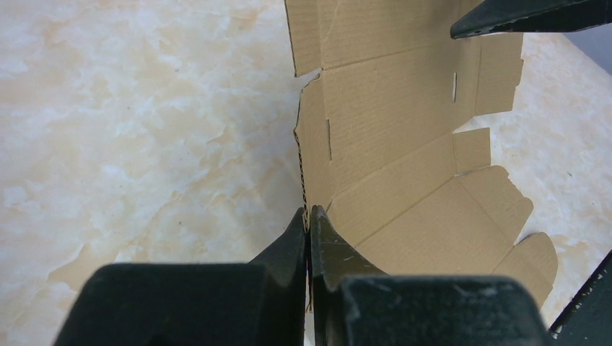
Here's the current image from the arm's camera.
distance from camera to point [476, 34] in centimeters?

21.0 cm

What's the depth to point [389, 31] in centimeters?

21.9 cm

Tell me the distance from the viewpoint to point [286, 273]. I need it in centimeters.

7.4 cm

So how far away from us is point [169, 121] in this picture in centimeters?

28.9 cm

